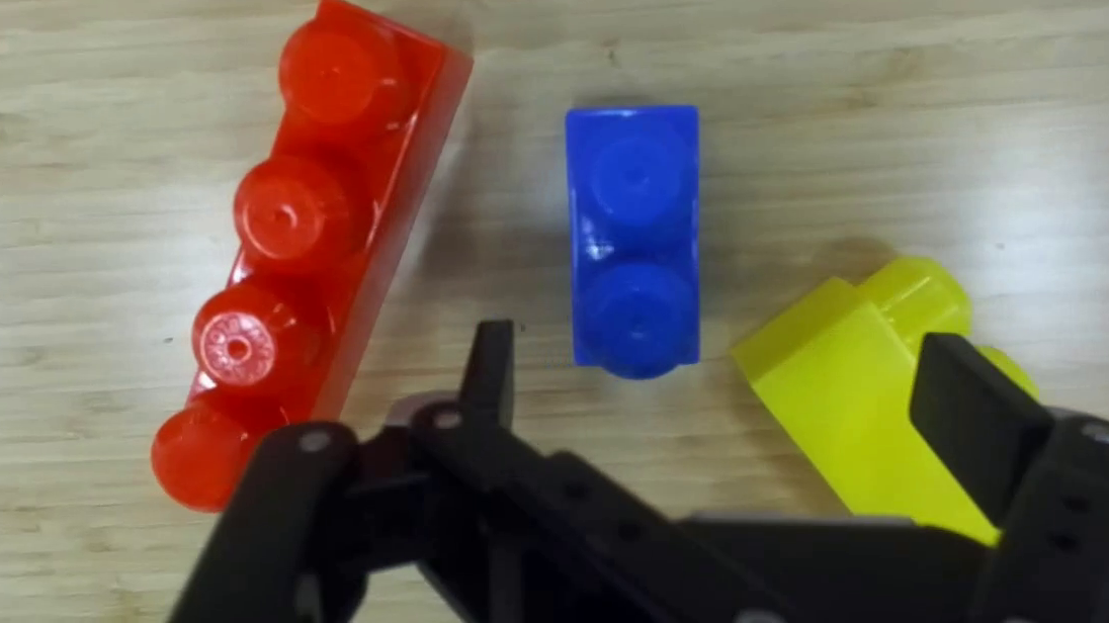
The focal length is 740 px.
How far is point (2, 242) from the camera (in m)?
0.223
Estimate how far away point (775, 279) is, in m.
0.222
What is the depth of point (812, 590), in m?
0.084
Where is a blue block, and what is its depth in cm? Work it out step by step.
Pixel: (632, 144)
Edge pixels: (631, 107), (633, 378)
Size in pixels = √((633 - 631)² + (378 - 107)²) = 271 px
Actual size ≈ 5.9 cm
Distance from the camera = focal length × actual size / size in pixels = 740 × 5.9 / 271 = 16.1 cm
